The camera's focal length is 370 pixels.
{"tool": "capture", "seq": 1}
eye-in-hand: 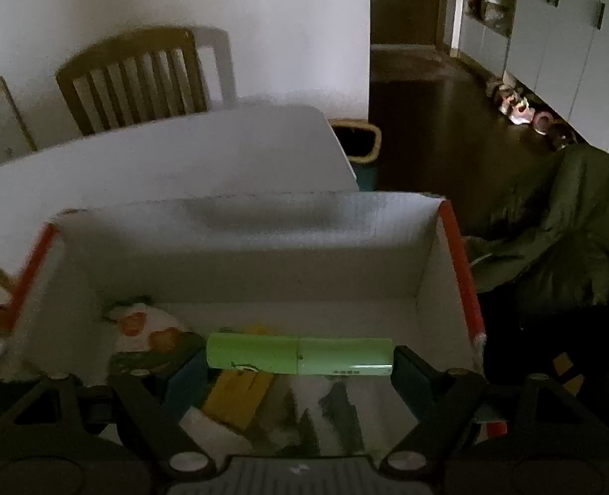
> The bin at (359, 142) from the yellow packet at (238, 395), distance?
116.0 centimeters
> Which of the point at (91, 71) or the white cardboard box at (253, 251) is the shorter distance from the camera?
the white cardboard box at (253, 251)
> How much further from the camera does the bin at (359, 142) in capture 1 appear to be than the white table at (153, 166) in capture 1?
81.9 centimeters
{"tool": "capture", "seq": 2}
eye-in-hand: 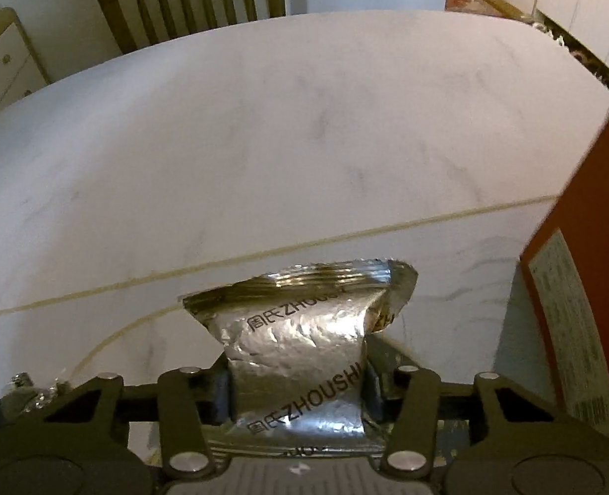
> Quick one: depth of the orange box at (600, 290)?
11.5 centimeters
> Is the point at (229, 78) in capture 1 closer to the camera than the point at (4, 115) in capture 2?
no
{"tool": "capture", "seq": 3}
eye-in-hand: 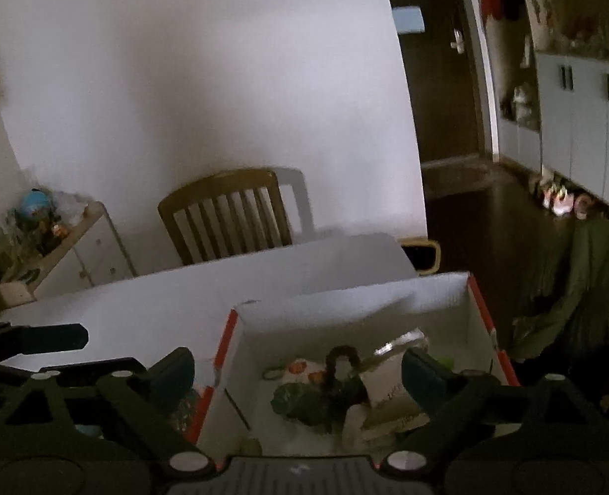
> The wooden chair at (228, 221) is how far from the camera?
135.5 centimeters
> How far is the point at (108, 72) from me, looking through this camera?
112.6 centimeters
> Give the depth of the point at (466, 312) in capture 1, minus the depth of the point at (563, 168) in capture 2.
-5.1 centimeters
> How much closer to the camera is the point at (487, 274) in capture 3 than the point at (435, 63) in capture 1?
66.6 centimeters
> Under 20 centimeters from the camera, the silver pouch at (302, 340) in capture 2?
yes
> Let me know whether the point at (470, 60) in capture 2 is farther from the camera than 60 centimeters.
no
